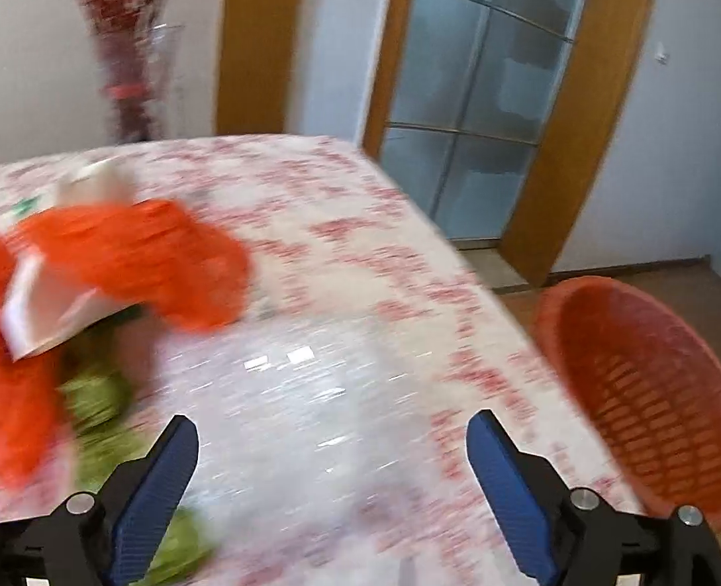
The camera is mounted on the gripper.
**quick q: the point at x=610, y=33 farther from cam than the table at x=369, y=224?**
Yep

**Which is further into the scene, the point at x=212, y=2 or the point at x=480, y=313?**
The point at x=212, y=2

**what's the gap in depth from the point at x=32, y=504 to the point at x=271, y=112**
72.0 cm

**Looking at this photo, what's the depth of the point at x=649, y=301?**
37.6 cm

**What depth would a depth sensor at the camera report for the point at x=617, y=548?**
5.4 cm

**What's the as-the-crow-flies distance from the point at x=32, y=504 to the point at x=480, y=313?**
29.2 cm

